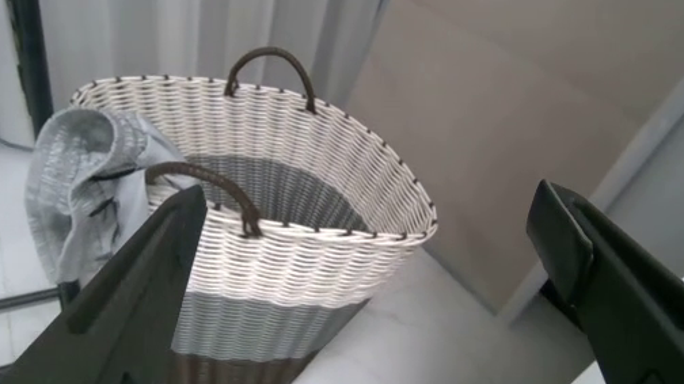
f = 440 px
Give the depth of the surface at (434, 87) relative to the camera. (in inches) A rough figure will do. 46 inches.
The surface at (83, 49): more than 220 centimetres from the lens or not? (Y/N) N.
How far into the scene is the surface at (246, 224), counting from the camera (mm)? 474 millimetres.
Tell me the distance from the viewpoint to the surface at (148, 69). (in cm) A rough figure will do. 125 centimetres.
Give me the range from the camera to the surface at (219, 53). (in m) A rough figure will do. 1.31 metres.
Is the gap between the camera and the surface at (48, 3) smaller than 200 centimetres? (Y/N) Y.
